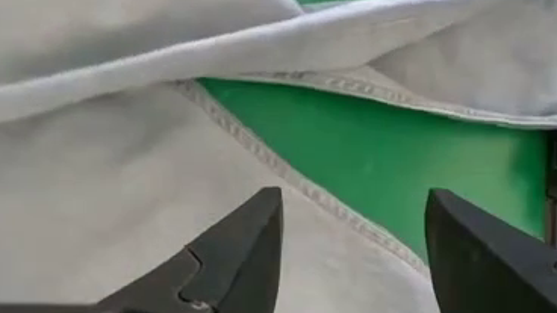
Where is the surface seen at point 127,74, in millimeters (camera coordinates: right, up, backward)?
(-90, 49, -294)

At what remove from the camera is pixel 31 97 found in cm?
27.9

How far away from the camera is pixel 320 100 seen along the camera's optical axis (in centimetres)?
37.3

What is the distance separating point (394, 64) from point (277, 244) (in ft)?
1.090

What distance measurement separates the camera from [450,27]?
1.370 feet

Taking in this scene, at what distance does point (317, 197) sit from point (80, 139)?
16.0 centimetres

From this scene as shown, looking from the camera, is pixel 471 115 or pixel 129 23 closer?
pixel 129 23

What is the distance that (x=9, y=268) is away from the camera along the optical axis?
26.5cm

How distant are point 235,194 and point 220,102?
0.212 ft

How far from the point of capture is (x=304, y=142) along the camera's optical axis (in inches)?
14.09

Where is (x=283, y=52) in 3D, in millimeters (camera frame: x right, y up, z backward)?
(4, 72, -335)

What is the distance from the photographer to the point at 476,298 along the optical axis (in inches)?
3.13

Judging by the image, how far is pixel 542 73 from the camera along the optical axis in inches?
17.96

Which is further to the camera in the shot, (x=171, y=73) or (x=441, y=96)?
(x=441, y=96)

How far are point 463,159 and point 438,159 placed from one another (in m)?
0.029

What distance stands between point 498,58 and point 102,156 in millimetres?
355

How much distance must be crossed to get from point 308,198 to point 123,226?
0.408 ft

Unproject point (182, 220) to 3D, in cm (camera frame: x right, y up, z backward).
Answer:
(-5.9, -3.9, -30.8)

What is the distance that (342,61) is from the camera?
0.369 meters

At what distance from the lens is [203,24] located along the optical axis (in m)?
0.321

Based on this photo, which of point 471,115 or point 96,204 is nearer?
point 96,204
